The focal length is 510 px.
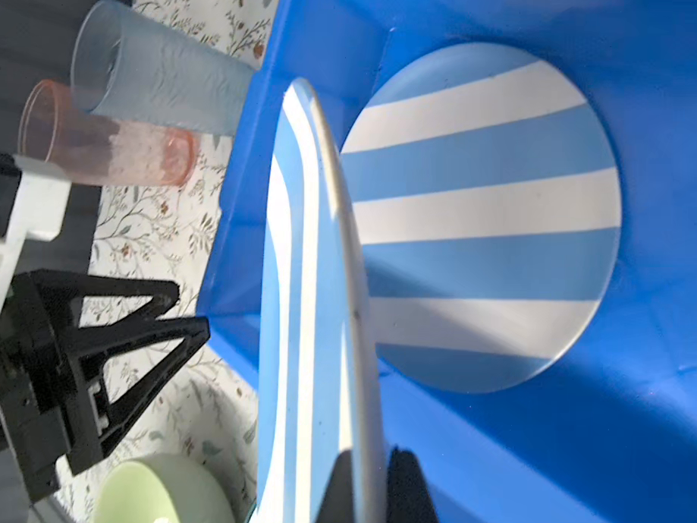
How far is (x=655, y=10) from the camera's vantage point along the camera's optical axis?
0.187m

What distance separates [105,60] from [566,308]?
37.0 centimetres

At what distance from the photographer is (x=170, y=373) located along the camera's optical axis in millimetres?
306

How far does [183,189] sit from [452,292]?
34.2 centimetres

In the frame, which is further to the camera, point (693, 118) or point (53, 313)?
point (53, 313)

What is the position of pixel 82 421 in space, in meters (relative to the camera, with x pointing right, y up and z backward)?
(-0.127, -0.069, -0.266)

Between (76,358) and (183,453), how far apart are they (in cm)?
30.3

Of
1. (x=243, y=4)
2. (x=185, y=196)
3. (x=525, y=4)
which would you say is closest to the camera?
(x=525, y=4)

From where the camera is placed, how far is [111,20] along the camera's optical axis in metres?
0.375

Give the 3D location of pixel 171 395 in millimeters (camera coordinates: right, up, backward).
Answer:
(-175, -121, -549)

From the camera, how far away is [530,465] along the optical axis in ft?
0.968

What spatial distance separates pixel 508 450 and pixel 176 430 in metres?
0.356

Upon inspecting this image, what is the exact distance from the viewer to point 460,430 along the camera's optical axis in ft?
1.021

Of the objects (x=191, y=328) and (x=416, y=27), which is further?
(x=416, y=27)

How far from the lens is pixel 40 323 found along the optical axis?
269 mm

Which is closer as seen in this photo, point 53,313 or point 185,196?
point 53,313

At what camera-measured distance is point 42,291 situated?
29.5 centimetres

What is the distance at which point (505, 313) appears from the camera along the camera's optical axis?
29.7 centimetres

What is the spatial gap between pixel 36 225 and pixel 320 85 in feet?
0.613

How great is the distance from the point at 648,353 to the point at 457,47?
20.0cm

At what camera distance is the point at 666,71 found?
0.243 m

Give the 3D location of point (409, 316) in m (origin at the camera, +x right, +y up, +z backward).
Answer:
(0.041, -0.032, -0.343)

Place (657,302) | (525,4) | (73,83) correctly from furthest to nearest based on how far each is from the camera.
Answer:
(73,83)
(657,302)
(525,4)
